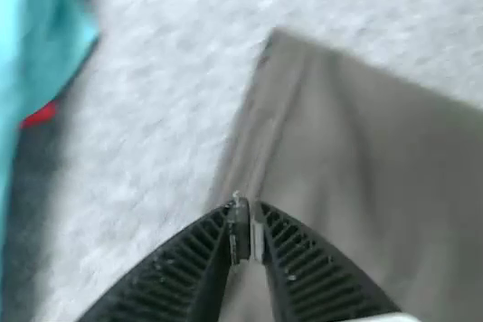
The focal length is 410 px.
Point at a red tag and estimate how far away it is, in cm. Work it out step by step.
Position in the image: (40, 115)
Endpoints: (24, 128), (55, 106)
Size in pixels = √((55 − 24)² + (128 − 106)²) = 38 px
Physical size ≈ 1.9 cm
Distance = focal length × physical size / size in pixels = 410 × 1.9 / 38 = 20.5 cm
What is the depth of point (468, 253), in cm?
22.0
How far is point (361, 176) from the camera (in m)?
0.215
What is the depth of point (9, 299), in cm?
19.5
